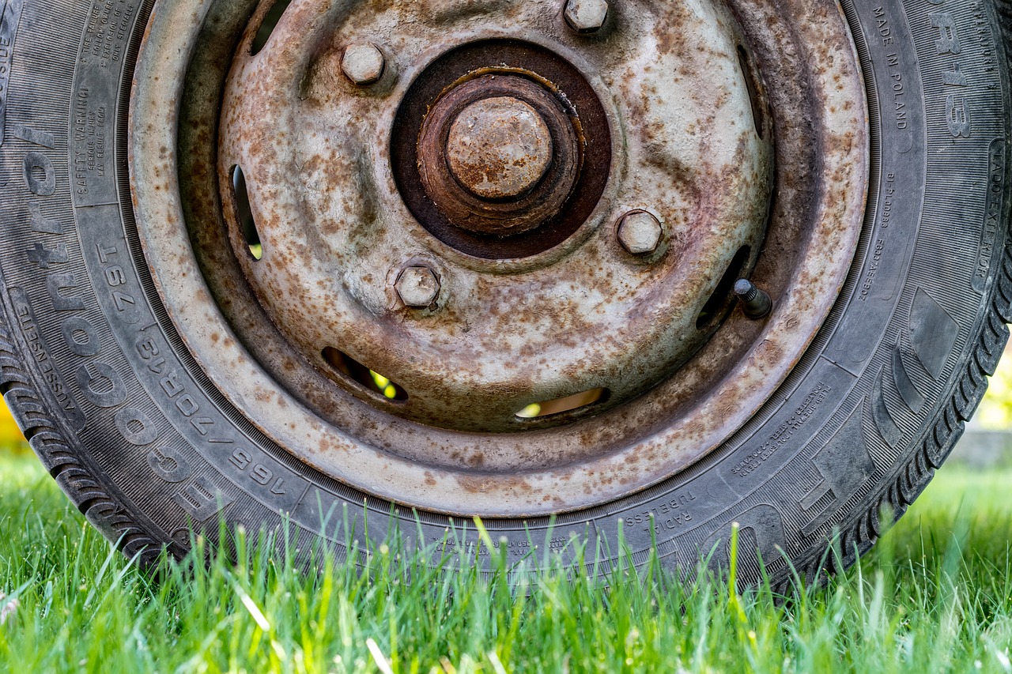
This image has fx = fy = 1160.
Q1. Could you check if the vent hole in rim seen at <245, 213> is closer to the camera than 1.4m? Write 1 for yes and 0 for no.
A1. 1

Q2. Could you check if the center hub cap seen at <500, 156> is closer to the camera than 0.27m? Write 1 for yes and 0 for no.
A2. 0

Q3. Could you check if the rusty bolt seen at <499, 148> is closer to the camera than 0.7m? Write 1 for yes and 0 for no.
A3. 1

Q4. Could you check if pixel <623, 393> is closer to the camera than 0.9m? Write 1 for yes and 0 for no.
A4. 1

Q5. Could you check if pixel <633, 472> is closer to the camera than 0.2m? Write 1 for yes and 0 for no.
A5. 0

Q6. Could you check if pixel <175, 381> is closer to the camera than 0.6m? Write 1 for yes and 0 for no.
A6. 1

